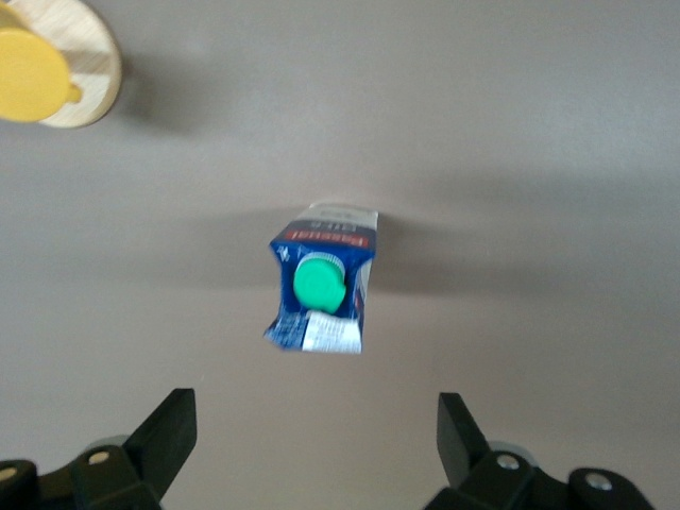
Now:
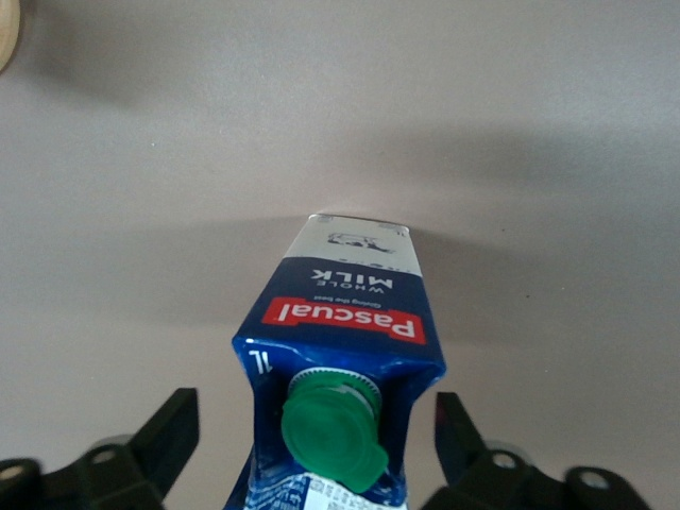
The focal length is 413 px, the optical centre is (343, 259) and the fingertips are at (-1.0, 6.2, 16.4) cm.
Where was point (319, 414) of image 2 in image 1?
[312, 274]
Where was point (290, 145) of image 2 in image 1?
[295, 158]
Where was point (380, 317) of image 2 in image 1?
[345, 238]
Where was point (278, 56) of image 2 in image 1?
[287, 100]
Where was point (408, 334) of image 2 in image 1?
[359, 243]
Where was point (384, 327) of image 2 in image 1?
[346, 242]
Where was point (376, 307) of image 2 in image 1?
[344, 236]
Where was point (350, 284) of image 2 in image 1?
[331, 228]
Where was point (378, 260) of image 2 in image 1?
[350, 220]
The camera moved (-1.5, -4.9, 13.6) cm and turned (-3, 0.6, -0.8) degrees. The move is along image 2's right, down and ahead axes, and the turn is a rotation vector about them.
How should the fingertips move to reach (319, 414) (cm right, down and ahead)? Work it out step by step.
Same point in image 1: (312, 274)
Lens distortion: small
Without the rotation = (312, 274) rotated by (3, -0.6, 0.8) degrees = (308, 252)
Parallax in y = 252 − 414 = -162 px
Pixels from centre = 252 − 259 = -7 px
Depth = (focal length × move down − pixels from centre × move ahead) ÷ parallax = (413 × (-4.9) − (-7) × 13.6) ÷ (-162) = (-2023.7 − (-95.2)) ÷ (-162) = -1928.5 ÷ (-162) = 11.9 cm
Right of the camera = (x − centre x) × depth ÷ focal length = (319 − 343) × 11.9 ÷ 413 = -0.7 cm
Down from the camera = (y − centre y) × depth ÷ focal length = (414 − 259) × 11.9 ÷ 413 = 4.5 cm
From the fingertips = (right, down, depth) − fingertips = (-0.7, 4.5, 11.9) − (-1.0, 6.2, 16.4) = (0.3, -1.7, -4.5) cm
Between the fingers? no
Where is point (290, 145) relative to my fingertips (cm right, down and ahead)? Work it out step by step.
Same point in image 1: (295, 158)
Lens distortion: small
Without the rotation = (295, 158) rotated by (3, -0.6, 0.8) degrees = (291, 134)
Parallax in y = 134 − 145 = -11 px
Pixels from centre = 134 − 259 = -125 px
Depth = (focal length × move down − pixels from centre × move ahead) ÷ parallax = (413 × (-4.9) − (-125) × 13.6) ÷ (-11) = (-2023.7 − (-1700)) ÷ (-11) = -323.7 ÷ (-11) = 29.4 cm
Right of the camera = (x − centre x) × depth ÷ focal length = (290 − 343) × 29.4 ÷ 413 = -3.8 cm
Down from the camera = (y − centre y) × depth ÷ focal length = (145 − 259) × 29.4 ÷ 413 = -8.1 cm
From the fingertips = (right, down, depth) − fingertips = (-3.8, -8.1, 29.4) − (-1.0, 6.2, 16.4) = (-2.8, -14.3, 13.0) cm
Between the fingers? no
